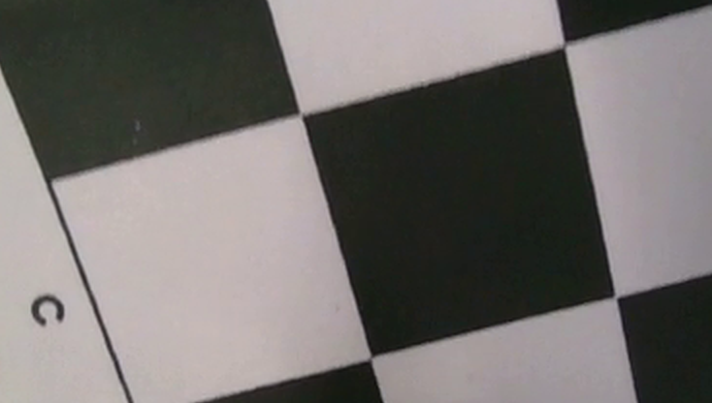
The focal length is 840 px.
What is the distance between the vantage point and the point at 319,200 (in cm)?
11.7

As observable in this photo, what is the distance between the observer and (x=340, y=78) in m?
0.114

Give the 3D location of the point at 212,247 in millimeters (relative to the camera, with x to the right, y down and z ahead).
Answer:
(-20, 7, 119)

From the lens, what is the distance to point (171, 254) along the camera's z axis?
0.119 meters

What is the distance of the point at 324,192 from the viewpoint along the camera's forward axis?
0.117 meters

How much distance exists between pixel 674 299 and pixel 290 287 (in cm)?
5.6

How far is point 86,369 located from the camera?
0.122 m

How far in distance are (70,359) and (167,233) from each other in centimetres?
2.5

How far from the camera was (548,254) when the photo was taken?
0.119m

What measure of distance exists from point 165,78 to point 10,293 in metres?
0.039

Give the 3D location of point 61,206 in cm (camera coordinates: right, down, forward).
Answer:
(-4.1, 0.1, 11.7)

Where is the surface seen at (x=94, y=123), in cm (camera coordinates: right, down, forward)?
(-3.6, -1.1, 11.5)

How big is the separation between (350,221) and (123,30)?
0.131ft

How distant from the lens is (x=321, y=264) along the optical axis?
0.119 m

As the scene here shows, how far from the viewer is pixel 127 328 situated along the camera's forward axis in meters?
0.121

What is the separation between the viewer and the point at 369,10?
0.112 meters

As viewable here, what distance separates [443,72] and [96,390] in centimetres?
6.9
